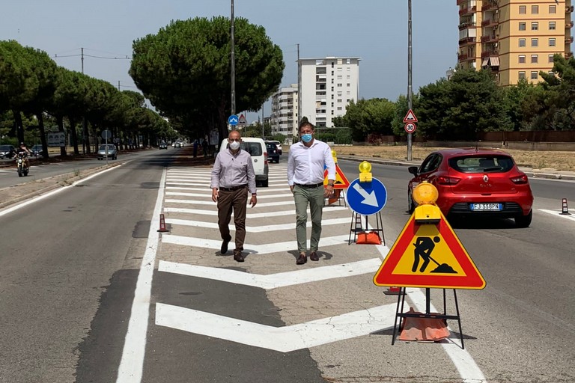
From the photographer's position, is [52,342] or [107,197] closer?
[52,342]

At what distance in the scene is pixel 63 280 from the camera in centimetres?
786

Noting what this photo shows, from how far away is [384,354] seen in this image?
5.10m

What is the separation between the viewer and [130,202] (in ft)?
58.5

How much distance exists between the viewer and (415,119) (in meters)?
36.8

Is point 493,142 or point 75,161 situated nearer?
point 75,161

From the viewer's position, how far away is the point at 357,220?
39.7 feet

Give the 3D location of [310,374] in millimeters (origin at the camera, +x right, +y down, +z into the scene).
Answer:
(157, 1260, 4660)

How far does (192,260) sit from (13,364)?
431 cm

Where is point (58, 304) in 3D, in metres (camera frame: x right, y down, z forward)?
(-2.28, 1.12, 6.74)

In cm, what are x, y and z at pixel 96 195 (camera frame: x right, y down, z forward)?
(-566, 12, 2002)

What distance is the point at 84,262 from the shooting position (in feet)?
29.7

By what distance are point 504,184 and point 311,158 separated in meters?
4.89

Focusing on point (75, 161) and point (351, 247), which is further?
point (75, 161)

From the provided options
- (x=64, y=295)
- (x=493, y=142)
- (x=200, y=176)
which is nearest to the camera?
(x=64, y=295)

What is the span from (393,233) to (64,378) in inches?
311

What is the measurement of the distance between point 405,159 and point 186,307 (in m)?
39.2

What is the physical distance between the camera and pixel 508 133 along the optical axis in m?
65.9

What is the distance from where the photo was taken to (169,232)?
38.7 ft

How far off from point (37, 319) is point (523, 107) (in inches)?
2797

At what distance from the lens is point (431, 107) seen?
257 feet

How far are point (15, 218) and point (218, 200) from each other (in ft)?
23.0

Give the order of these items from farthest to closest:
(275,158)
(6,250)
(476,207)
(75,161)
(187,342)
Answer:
1. (75,161)
2. (275,158)
3. (476,207)
4. (6,250)
5. (187,342)
